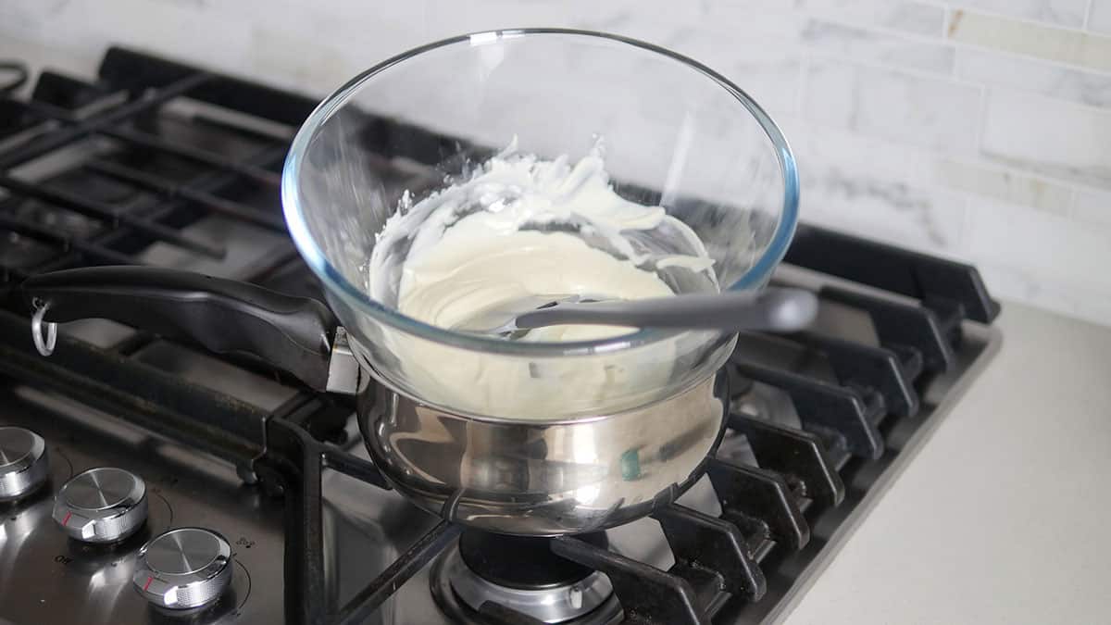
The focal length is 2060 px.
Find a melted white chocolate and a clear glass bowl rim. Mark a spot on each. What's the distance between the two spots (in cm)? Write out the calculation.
Melted white chocolate: pixel (520, 265), depth: about 95.9 cm
Clear glass bowl rim: pixel (494, 343), depth: about 78.6 cm
Difference across the image: about 3.5 cm
Depth difference = 95.9 - 78.6 = 17.3 cm
Distance = sqrt(difference across the image^2 + depth difference^2) = sqrt(3.5^2 + 17.3^2) = 17.7 cm
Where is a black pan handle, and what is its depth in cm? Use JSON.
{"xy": [196, 313], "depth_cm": 89.8}
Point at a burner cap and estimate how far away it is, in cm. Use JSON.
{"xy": [521, 584], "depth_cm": 89.4}
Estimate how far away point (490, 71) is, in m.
1.000
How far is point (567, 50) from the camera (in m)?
0.974
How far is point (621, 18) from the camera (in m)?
1.177
